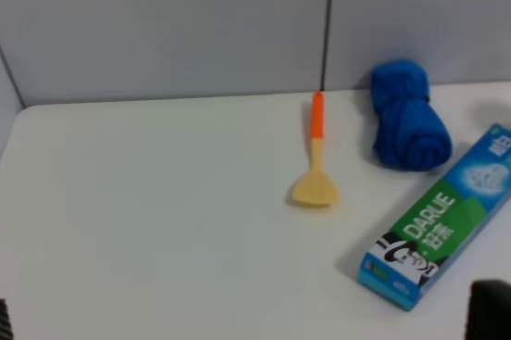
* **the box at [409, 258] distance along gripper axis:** 13 inches
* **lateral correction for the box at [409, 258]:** Right
